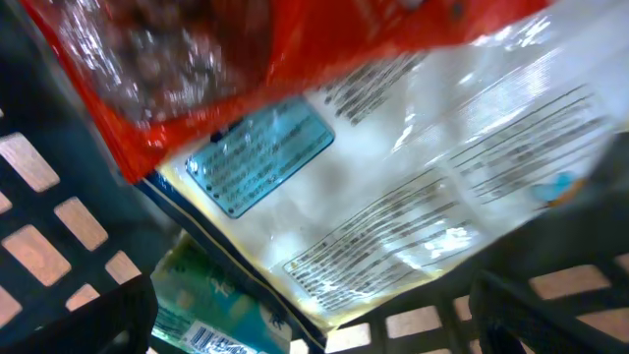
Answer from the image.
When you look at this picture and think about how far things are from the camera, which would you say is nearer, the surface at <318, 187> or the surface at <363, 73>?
The surface at <363, 73>.

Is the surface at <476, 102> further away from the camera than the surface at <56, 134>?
No.

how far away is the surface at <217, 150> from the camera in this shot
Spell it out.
Thirteen centimetres.

